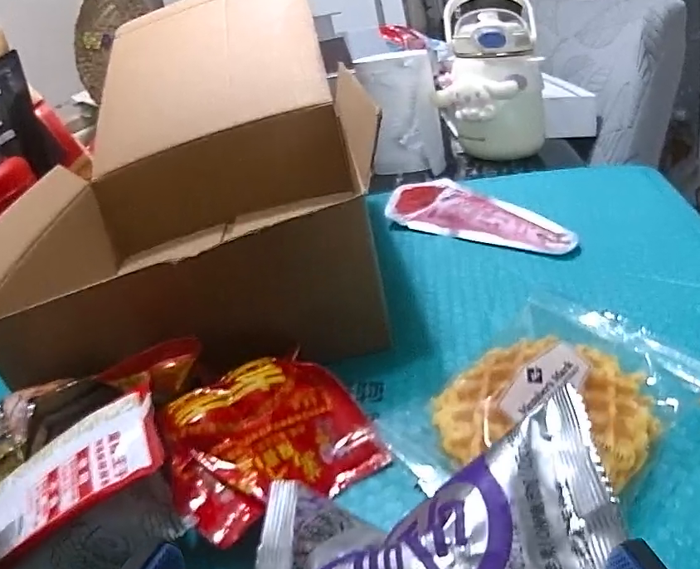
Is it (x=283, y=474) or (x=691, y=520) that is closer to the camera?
(x=691, y=520)

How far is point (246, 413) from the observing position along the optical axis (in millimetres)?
203

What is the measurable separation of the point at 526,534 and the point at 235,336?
0.18 m

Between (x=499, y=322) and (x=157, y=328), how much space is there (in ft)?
0.58

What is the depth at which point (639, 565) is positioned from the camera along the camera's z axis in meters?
0.08

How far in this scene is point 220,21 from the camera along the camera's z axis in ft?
1.59

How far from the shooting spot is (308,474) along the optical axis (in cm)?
19.2

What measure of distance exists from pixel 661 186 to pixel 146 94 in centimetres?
46.6

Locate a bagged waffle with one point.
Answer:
[539, 405]

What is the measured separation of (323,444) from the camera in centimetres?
20.6

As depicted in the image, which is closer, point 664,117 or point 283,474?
point 283,474

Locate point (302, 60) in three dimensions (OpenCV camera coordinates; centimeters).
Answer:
(-4.6, -21.0, 44.1)

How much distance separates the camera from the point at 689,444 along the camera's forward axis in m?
0.17

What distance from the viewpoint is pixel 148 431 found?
0.17 meters

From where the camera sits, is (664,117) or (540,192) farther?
(664,117)

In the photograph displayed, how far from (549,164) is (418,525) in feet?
1.53

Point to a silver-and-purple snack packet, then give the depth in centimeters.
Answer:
(449, 553), 10.6 centimeters

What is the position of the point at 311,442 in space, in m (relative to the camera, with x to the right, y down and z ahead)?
(-0.017, 0.065, 0.204)

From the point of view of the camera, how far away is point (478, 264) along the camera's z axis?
1.050ft
